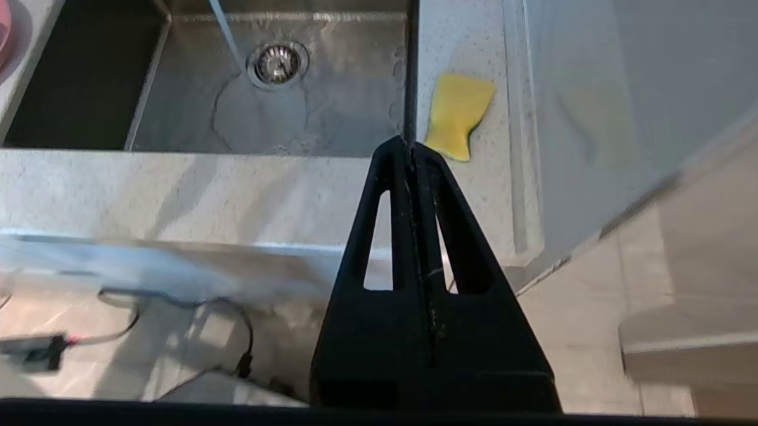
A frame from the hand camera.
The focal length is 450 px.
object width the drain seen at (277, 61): 11.5 cm.
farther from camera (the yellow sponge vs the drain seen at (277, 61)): The drain.
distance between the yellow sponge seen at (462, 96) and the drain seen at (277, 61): 43.4 cm.
